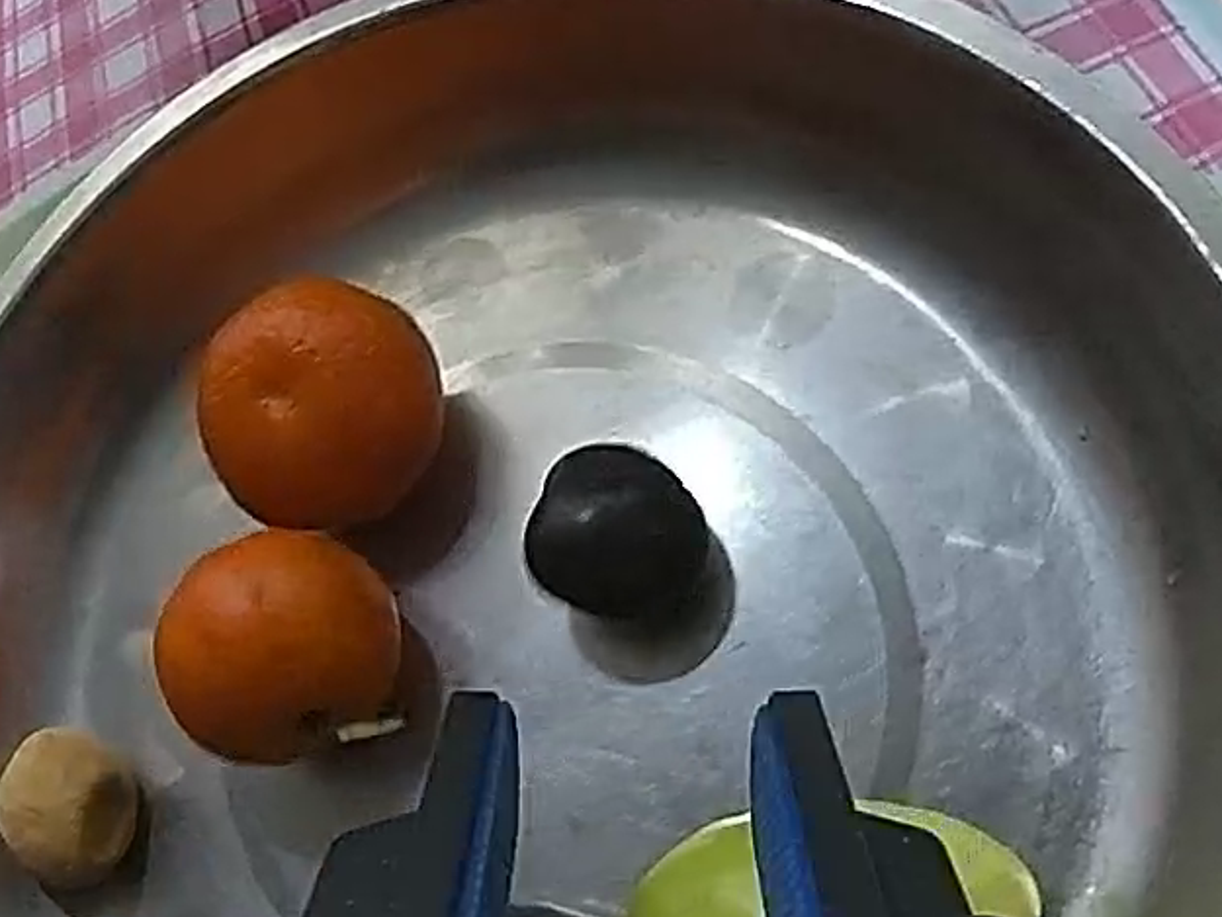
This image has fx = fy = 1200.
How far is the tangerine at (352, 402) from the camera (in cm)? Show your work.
Actual size ≈ 3.9 cm
Endpoints: (196, 402), (442, 402)
Size in the image = 442 - 196 = 246 px
Distance from the camera = focal length × actual size / size in the image = 1200 × 3.9 / 246 = 19.0 cm
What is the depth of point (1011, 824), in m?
0.16
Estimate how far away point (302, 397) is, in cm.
17.3
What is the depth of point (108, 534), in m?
0.21
